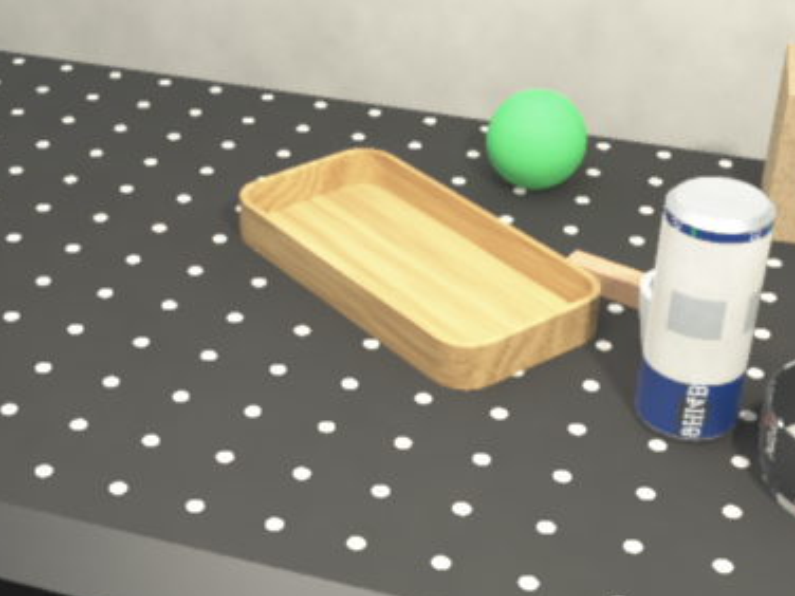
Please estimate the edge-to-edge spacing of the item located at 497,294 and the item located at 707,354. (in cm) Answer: approx. 5.6 centimetres
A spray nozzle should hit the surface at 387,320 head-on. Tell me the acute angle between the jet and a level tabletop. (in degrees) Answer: approx. 1 degree
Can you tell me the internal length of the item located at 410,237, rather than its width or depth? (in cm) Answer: approx. 22.2 centimetres
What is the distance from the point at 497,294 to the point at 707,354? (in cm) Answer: approx. 17.5 centimetres
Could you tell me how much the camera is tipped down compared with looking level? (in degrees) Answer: approx. 32 degrees
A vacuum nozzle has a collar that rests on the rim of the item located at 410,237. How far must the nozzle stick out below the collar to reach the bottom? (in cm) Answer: approx. 2.5 centimetres
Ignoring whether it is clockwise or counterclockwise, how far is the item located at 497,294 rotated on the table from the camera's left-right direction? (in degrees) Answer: approx. 51 degrees
